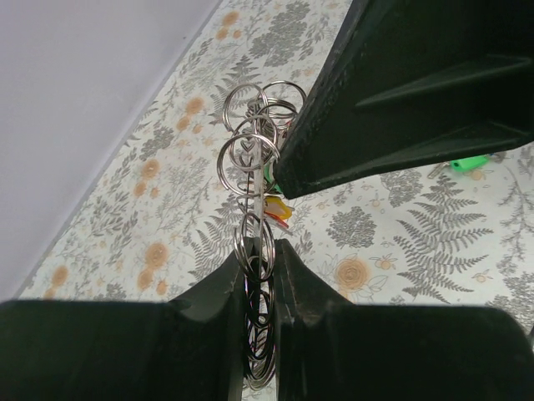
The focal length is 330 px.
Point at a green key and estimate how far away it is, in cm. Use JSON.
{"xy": [464, 166], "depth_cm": 38.5}
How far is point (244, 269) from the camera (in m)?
0.107
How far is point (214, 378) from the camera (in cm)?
6.2
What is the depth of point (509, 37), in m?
0.089
